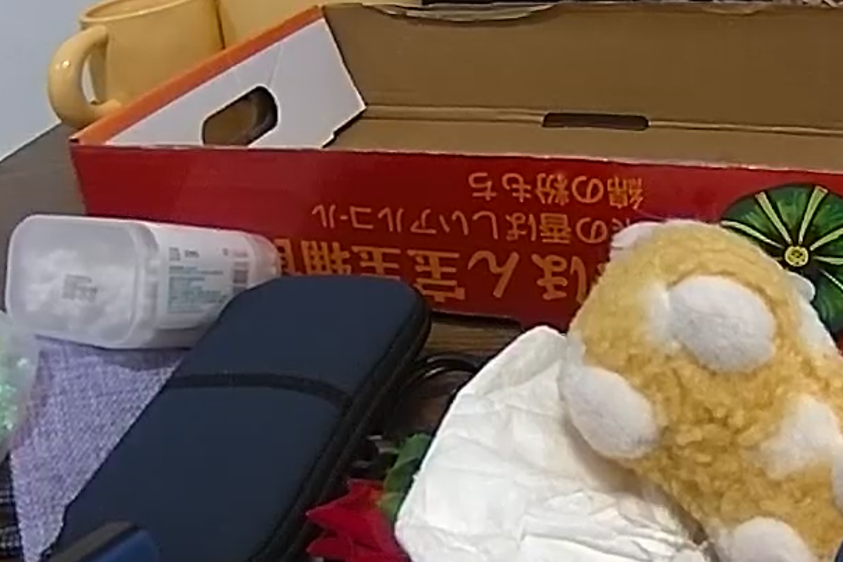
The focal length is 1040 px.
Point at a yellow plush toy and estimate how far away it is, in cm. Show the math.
Pixel: (701, 368)
Opposite edges: (669, 498), (827, 331)
Apparent size = √((827 - 669)² + (498 - 331)²) = 230 px
Physical size ≈ 5.4 cm
Distance = focal length · physical size / apparent size = 1040 · 5.4 / 230 = 24.4 cm
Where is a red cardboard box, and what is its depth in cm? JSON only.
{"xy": [392, 173], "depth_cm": 35.8}
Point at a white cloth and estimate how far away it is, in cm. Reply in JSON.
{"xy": [514, 519], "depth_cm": 22.4}
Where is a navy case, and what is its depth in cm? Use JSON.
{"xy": [259, 419], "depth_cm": 27.7}
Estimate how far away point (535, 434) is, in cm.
25.5
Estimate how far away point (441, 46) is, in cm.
57.9
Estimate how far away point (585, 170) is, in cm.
33.2
